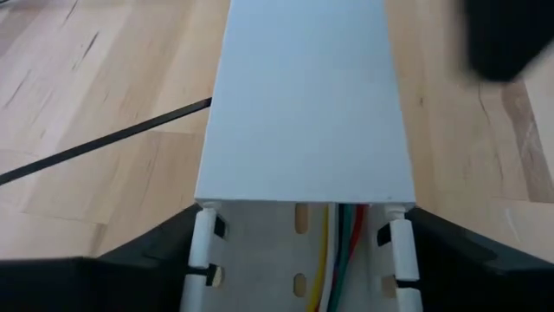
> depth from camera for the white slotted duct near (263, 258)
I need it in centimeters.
roughly 11.4 cm
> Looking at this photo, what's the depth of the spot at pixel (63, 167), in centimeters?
roughly 13.6 cm
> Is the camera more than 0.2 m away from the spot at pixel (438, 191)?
no
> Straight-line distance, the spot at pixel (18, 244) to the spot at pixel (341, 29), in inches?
roughly 6.6 in
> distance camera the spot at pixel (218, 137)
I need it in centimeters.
roughly 9.0 cm
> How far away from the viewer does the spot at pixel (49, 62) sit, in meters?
roughly 0.169 m
